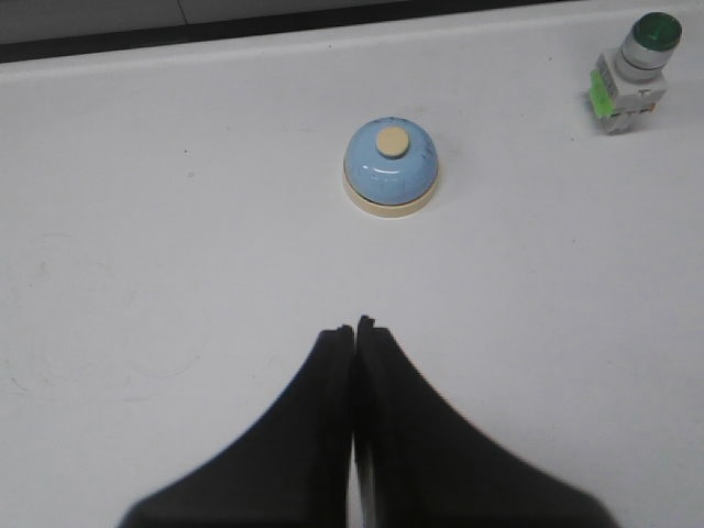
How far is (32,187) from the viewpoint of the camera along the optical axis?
0.364 metres

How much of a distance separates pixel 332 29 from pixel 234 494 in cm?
40.5

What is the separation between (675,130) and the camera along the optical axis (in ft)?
1.217

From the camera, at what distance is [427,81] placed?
0.396m

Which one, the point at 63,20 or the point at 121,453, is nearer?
the point at 121,453

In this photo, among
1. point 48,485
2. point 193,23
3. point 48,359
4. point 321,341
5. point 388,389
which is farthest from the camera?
point 193,23

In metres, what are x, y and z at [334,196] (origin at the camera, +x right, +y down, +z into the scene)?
(-0.012, -0.029, 0.359)

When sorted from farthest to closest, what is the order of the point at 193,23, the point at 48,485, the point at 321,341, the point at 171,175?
the point at 193,23, the point at 171,175, the point at 48,485, the point at 321,341

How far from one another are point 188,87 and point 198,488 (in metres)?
0.378

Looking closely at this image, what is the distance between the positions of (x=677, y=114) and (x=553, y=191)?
109 millimetres

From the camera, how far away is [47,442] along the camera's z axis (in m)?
0.300

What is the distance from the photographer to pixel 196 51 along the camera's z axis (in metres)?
0.411

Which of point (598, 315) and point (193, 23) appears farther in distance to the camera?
point (193, 23)

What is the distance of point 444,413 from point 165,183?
1.056 ft

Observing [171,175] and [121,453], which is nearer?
[121,453]

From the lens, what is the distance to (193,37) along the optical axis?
0.417 metres

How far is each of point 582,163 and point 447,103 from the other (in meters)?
0.101

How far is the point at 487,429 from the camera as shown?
0.974 ft

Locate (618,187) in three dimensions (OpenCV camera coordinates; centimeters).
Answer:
(17.4, -3.4, 35.6)

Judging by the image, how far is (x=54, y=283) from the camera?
13.25 inches

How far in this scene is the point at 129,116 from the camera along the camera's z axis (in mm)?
387

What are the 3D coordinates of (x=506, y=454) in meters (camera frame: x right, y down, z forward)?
(0.020, 0.028, 0.071)

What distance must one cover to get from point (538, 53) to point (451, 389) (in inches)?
10.11
